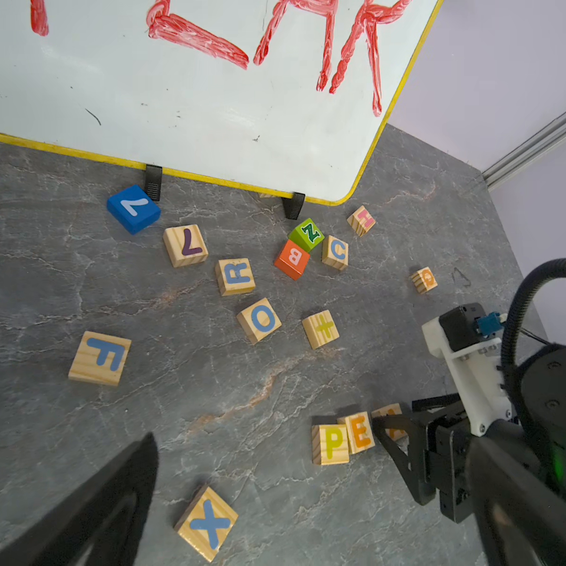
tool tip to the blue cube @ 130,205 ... 0.26 meters
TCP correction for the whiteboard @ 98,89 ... left: 0.16 meters, up: 0.10 meters
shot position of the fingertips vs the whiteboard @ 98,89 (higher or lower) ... lower
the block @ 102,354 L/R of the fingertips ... left
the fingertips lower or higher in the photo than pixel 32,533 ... higher
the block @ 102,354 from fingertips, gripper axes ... left: 0.14 meters, down: 0.06 meters, forward: 0.11 meters
